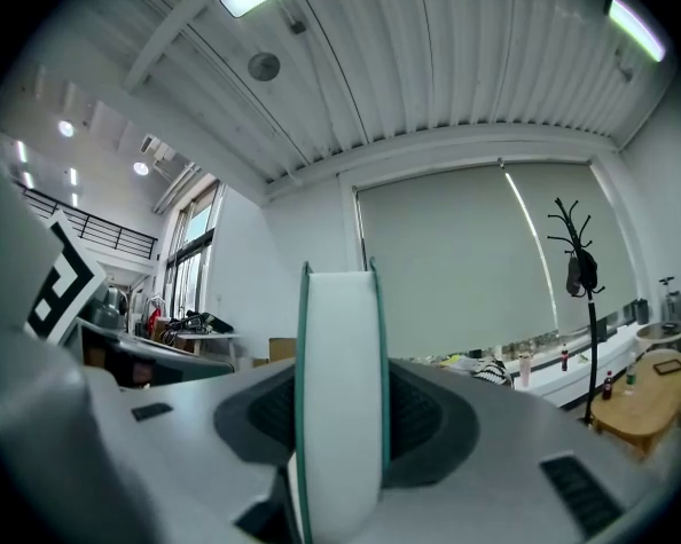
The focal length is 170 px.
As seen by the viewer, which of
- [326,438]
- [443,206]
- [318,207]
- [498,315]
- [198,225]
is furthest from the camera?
[198,225]

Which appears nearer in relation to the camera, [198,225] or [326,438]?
[326,438]

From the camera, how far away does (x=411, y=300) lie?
1.446 meters

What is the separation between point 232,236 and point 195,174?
399.8 centimetres

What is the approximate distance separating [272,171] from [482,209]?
2.416 metres

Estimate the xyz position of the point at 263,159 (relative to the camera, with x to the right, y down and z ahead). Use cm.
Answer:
(-92.3, -134.2, 177.9)

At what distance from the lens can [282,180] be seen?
80.49 inches

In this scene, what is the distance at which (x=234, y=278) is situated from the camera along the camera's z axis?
2128 millimetres

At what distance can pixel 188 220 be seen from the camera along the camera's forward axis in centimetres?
421.4

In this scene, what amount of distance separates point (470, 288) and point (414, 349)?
0.718 m

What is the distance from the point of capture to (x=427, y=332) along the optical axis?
1330 millimetres

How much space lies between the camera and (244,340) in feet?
5.965

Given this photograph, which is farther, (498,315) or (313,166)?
(313,166)

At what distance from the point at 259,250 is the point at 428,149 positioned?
2267 millimetres

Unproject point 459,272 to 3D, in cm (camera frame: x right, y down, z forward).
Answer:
(103.1, -0.5, 133.6)

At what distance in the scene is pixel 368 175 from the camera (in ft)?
5.705

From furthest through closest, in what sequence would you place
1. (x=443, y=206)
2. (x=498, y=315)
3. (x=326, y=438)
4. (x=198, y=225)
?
1. (x=198, y=225)
2. (x=443, y=206)
3. (x=498, y=315)
4. (x=326, y=438)

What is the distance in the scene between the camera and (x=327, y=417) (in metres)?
0.074

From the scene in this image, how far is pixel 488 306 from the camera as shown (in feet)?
3.849

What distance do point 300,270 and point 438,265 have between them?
1309 mm

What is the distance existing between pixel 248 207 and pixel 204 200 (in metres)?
3.215

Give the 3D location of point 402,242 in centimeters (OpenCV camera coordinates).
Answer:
(59.6, -28.7, 159.2)
